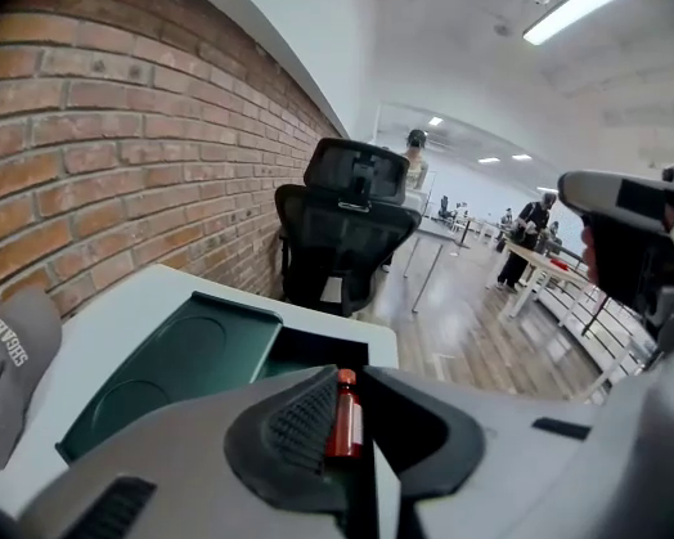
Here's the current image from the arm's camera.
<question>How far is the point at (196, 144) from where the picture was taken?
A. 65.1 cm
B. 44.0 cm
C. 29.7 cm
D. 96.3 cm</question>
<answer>B.</answer>
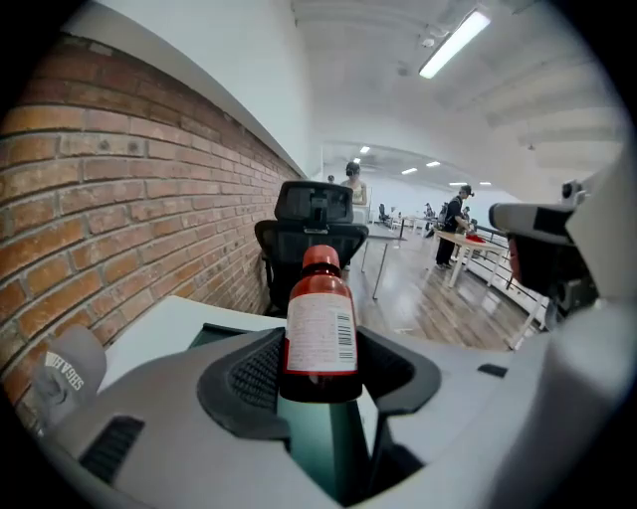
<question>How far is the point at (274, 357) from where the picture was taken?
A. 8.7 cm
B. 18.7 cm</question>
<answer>A.</answer>
